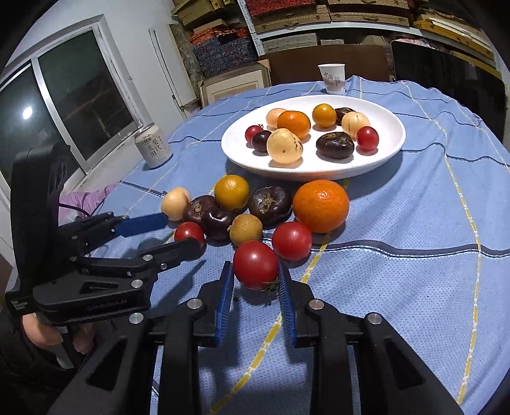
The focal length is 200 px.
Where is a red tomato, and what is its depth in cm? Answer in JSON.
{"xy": [255, 262], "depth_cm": 11.4}
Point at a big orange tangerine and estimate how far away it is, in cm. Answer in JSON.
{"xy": [321, 202], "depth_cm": 13.7}
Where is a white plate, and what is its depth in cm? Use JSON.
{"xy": [310, 157], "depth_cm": 22.2}
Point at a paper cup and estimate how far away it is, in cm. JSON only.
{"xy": [333, 72], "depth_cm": 36.7}
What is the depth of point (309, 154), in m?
0.23
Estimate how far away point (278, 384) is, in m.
0.09
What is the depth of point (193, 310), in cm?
7.1
